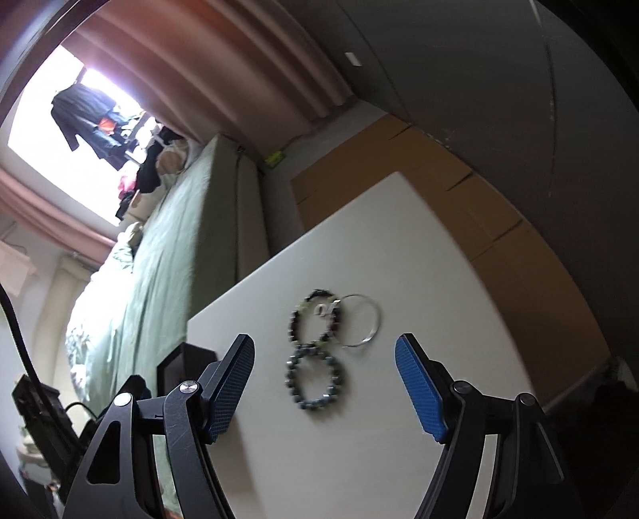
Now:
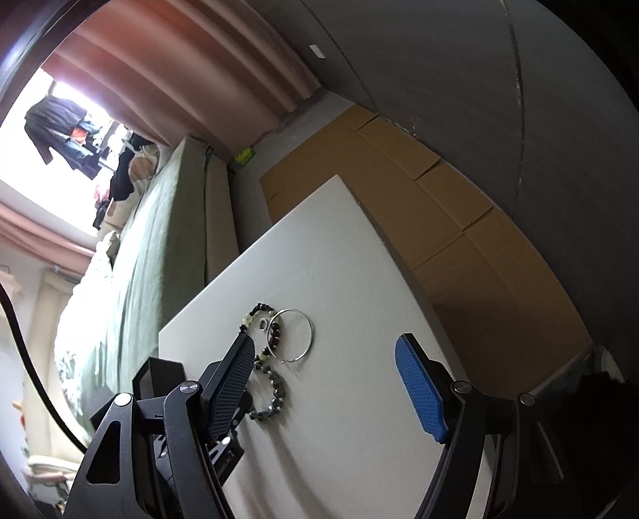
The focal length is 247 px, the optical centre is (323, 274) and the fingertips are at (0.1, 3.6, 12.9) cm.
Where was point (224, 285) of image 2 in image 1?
[273, 271]
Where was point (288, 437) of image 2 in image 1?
[342, 427]
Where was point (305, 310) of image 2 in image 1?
[370, 296]
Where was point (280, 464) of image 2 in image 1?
[325, 457]
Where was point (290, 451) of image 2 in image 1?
[341, 443]
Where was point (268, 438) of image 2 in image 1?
[317, 429]
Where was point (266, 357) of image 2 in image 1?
[324, 344]
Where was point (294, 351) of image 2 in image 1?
[357, 337]
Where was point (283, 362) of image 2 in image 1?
[344, 348]
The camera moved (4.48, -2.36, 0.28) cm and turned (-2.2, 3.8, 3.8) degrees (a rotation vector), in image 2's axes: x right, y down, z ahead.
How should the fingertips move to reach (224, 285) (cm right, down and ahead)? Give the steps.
In image 1: (273, 271)
Lens distortion: too large to triangulate
Depth by eye: about 30.8 cm
Right of the camera: about -13.1 cm
Down from the camera: about 1.4 cm
Offset = (right, down, depth) - fingertips = (-13.1, 1.4, 30.8) - (0.1, 3.6, 12.9) = (-13.2, -2.2, 17.9) cm
Between the fingers? no
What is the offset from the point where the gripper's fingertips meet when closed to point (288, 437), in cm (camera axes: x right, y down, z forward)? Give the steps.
In image 1: (342, 427)
Lens distortion: too large to triangulate
Depth by eye: about 18.5 cm
Right of the camera: about -3.1 cm
Down from the camera: about 14.6 cm
Offset = (right, down, depth) - fingertips = (-3.1, 14.6, 18.5) - (0.1, 3.6, 12.9) = (-3.2, 11.0, 5.6) cm
Between the fingers? no
